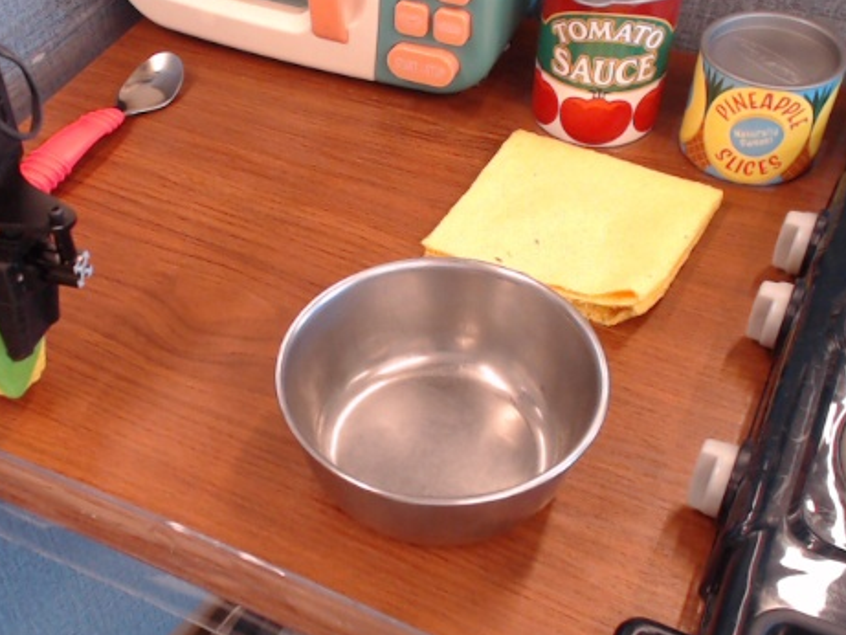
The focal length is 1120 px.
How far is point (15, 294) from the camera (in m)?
0.390
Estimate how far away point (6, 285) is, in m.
0.388
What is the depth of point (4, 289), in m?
0.390
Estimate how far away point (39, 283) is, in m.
0.400
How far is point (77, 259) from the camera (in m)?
0.390
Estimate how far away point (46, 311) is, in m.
0.425
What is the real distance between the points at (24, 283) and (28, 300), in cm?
0.7
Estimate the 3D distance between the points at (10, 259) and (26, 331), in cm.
3.2
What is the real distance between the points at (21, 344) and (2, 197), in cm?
5.7
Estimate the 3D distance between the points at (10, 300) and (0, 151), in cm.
5.3
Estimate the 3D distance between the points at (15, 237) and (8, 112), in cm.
4.6
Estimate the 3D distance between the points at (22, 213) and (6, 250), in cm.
1.7
